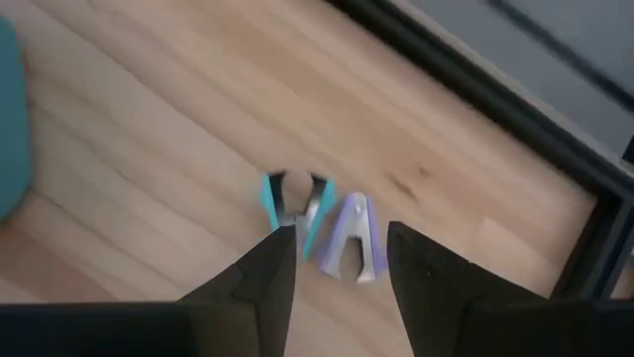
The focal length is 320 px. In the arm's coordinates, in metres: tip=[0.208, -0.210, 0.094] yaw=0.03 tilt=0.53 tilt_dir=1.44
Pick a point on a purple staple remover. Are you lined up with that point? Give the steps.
Purple staple remover: at (355, 226)
Going straight down, the gripper lands at: (316, 235)
Offset right in the image ≈ 0.026 m
Offset up in the image ≈ 0.005 m
Image right, in the arm's axes = (cos(yaw), sin(yaw)) = (cos(0.03), sin(0.03)) = (1.000, 0.030)
Image up, in the arm's axes = (-sin(yaw), cos(yaw)) = (-0.030, 1.000)
Move = offset right × image right + offset up × image up = 0.026 × (1.000, 0.030) + 0.005 × (-0.030, 1.000) = (0.026, 0.006) m
Target = tip + move = (0.208, -0.210) + (0.026, 0.006) = (0.234, -0.204) m
Length of the move = √(0.026² + 0.006²) = 0.027 m
Lined up (within 0.02 m)? 0.027 ≥ 0.02, so no
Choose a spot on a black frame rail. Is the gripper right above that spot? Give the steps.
Black frame rail: at (597, 259)
Going straight down, the gripper lands at: (316, 235)
Offset right in the image ≈ 0.198 m
Offset up in the image ≈ -0.016 m
Image right, in the arm's axes = (cos(yaw), sin(yaw)) = (cos(0.03), sin(0.03)) = (1.000, 0.030)
Image up, in the arm's axes = (-sin(yaw), cos(yaw)) = (-0.030, 1.000)
Move = offset right × image right + offset up × image up = 0.198 × (1.000, 0.030) + (-0.016) × (-0.030, 1.000) = (0.198, -0.010) m
Target = tip + move = (0.208, -0.210) + (0.198, -0.010) = (0.406, -0.220) m
Length of the move = √(0.198² + (-0.010)²) = 0.198 m
Lined up (within 0.02 m)? 0.198 ≥ 0.02, so no
